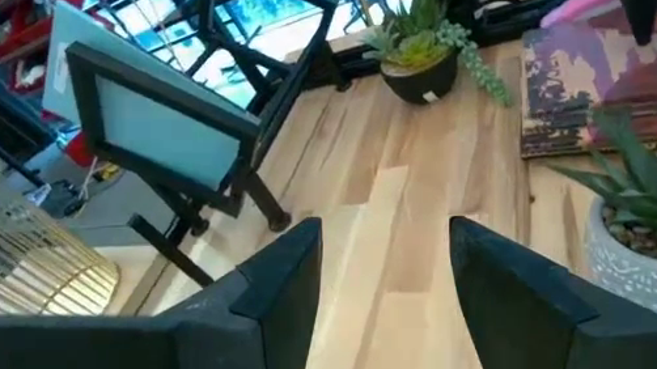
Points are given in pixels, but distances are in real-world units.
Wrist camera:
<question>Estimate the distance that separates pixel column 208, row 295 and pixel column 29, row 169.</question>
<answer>167.2 in</answer>
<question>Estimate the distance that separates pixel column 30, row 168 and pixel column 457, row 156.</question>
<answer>161.7 in</answer>
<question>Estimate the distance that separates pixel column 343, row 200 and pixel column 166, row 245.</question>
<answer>8.8 in</answer>
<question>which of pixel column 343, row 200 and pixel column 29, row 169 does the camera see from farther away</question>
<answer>pixel column 29, row 169</answer>
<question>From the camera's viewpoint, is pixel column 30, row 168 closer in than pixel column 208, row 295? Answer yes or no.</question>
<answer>no</answer>
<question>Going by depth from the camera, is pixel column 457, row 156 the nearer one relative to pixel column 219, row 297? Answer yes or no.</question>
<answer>no</answer>
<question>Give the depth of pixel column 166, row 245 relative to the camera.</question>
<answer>13.3 in</answer>
